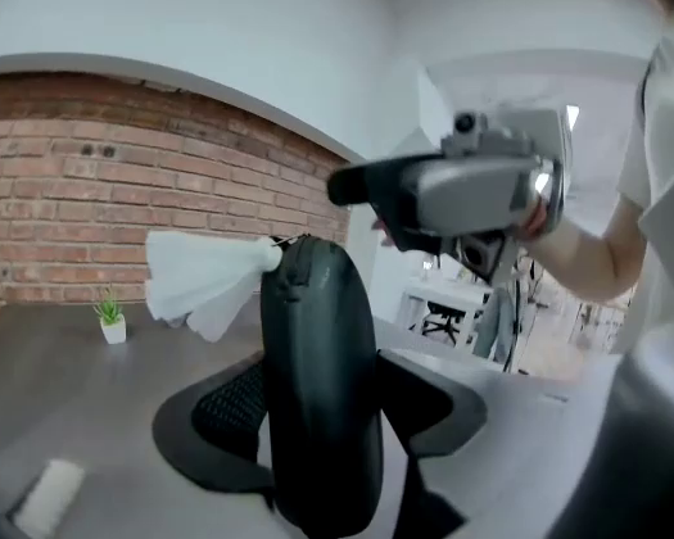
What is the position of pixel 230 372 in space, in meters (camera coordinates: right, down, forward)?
(-0.049, 0.049, 0.078)

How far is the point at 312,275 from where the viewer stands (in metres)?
0.096

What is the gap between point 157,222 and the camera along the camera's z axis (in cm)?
43.4

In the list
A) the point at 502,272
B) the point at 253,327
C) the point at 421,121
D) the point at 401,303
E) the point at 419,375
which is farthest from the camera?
the point at 401,303

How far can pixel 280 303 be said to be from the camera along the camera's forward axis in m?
0.093

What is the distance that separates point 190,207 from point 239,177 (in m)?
0.199

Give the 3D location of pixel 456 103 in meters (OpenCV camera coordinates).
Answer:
(1.742, -2.324, 1.971)

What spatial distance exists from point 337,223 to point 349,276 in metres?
0.924

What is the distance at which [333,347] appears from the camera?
9.2 centimetres

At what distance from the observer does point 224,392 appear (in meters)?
0.068

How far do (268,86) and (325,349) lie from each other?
74.4 cm

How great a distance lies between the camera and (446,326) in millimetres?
2176

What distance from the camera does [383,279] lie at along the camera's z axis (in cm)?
107.0

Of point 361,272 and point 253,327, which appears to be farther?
point 361,272

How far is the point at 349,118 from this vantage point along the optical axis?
28.38 inches

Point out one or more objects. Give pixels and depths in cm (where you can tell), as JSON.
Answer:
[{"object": "cloth", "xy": [208, 277]}, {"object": "case", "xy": [319, 383], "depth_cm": 8.8}]

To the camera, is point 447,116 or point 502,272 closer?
point 502,272

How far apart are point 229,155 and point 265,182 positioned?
0.543ft
